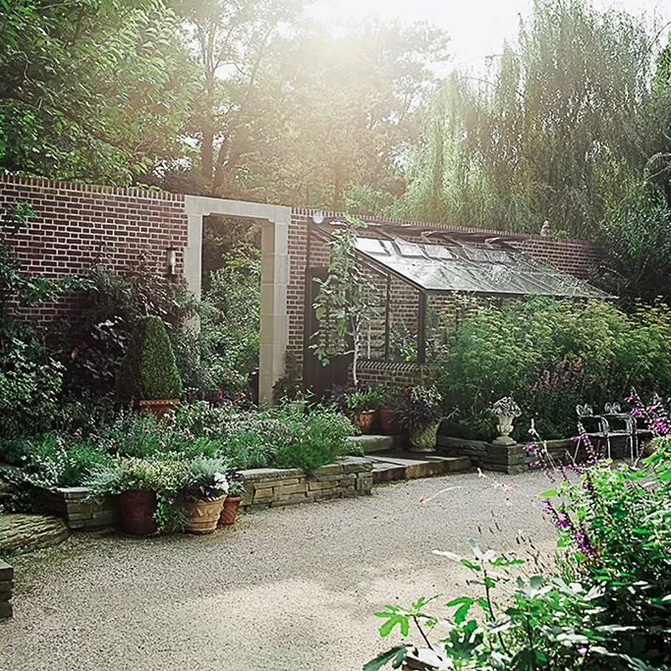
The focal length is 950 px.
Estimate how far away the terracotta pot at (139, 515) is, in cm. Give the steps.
Edge pixels: (138, 488), (138, 536)
True span ≈ 36.6 cm
Span in the image = 536 − 488 = 48 px
Depth = focal length × true span ÷ span in the image = 950 × 36.6 ÷ 48 = 724.4 cm
